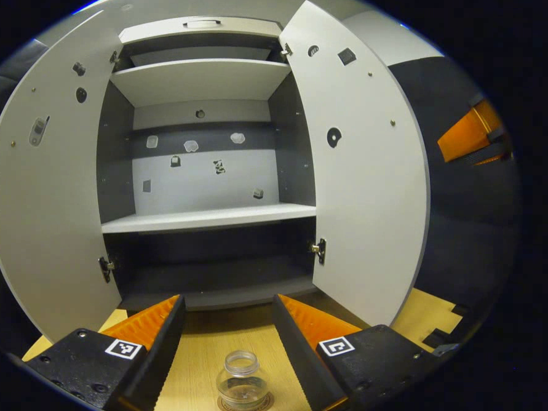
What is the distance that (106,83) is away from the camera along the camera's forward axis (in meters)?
0.243

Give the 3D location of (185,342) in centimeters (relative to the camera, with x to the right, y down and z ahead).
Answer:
(-18.0, 36.6, 31.8)

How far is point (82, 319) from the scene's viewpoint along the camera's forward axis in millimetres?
136

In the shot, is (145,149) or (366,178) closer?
(366,178)

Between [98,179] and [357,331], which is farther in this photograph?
[98,179]

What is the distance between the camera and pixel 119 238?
0.344 meters

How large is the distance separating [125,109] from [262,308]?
2.709ft

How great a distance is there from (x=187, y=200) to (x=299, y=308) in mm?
566

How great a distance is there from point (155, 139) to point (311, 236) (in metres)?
0.582

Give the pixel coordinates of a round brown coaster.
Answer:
(269, 403)

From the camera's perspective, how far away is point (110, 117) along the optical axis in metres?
0.324

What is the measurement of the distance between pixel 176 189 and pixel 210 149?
190 millimetres

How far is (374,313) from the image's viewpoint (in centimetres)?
24.0

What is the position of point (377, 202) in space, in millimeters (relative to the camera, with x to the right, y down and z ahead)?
(155, -7, 263)

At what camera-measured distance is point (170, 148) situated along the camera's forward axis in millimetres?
552

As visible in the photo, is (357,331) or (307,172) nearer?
(357,331)

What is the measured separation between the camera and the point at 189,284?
0.406 m

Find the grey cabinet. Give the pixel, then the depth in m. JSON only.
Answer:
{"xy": [208, 219], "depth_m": 0.329}

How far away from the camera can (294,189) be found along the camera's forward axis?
56.4 cm
